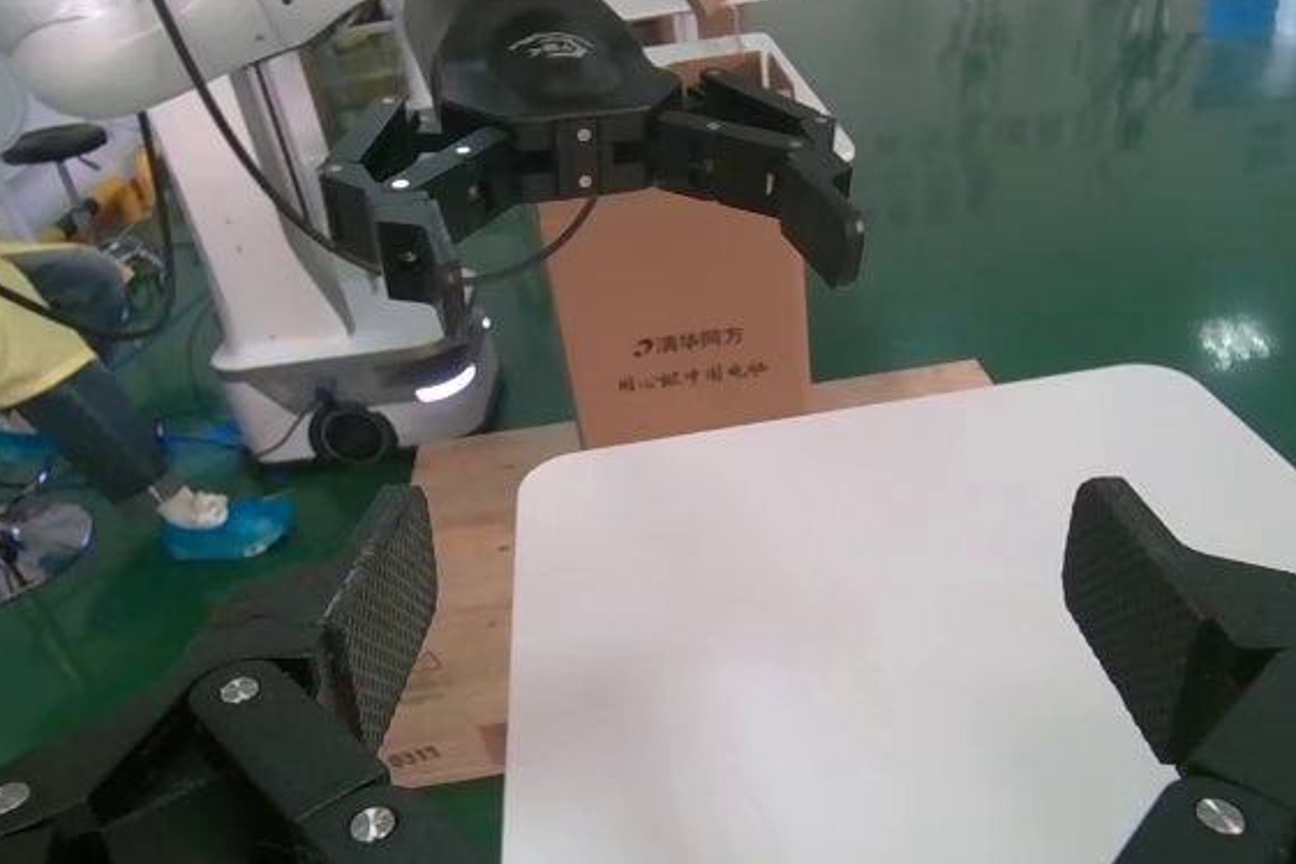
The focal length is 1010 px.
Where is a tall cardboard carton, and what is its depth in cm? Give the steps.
Location: (675, 308)
Opposite edges: (559, 329), (805, 291)
Size in the image = √((805 − 559)² + (329 − 291)²) = 249 px
Actual size ≈ 32.1 cm
Distance = focal length × actual size / size in the image = 1010 × 32.1 / 249 = 130.2 cm
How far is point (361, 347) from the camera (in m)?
1.704
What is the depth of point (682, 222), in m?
1.224
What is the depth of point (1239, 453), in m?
0.651
